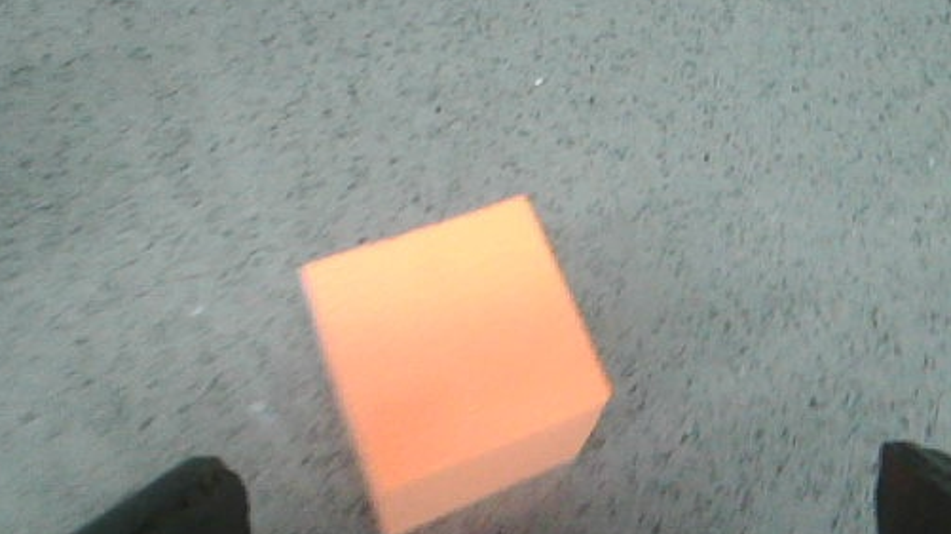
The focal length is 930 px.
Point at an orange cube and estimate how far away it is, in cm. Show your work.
Position in the image: (466, 367)
Edges: (339, 404), (584, 322)
Apparent size = √((584 − 339)² + (404 − 322)²) = 258 px
Real size ≈ 6.1 cm
Depth = focal length × real size / apparent size = 930 × 6.1 / 258 = 22.0 cm
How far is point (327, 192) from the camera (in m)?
0.302
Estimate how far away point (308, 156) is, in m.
0.306
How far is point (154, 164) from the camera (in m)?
0.297
